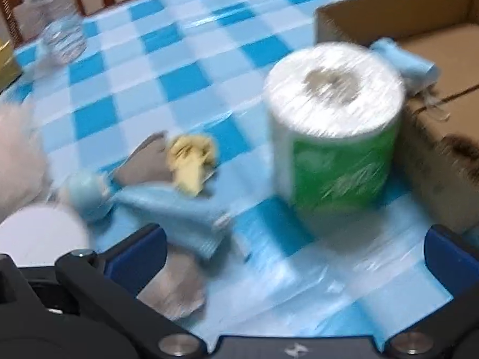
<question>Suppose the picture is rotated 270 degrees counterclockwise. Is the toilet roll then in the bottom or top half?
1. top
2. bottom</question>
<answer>2.</answer>
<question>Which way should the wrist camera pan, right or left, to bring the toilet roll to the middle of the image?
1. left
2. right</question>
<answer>2.</answer>
